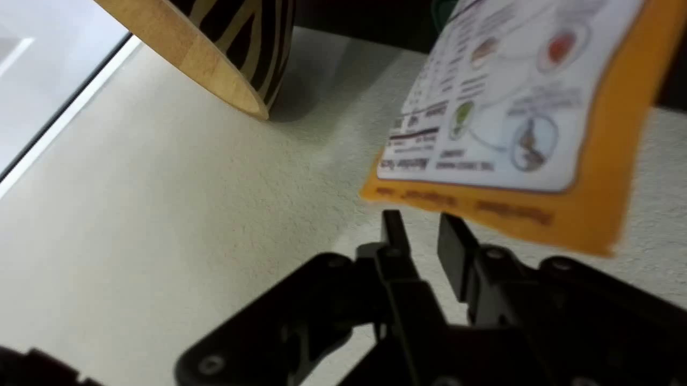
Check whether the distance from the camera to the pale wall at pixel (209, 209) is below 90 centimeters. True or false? True.
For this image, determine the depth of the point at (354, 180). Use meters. 0.388 meters.
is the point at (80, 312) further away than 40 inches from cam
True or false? False.
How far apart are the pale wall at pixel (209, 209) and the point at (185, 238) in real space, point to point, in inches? 1.7 inches.
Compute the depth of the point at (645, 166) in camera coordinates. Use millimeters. 281 millimeters.
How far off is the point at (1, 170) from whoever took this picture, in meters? 0.824 meters.
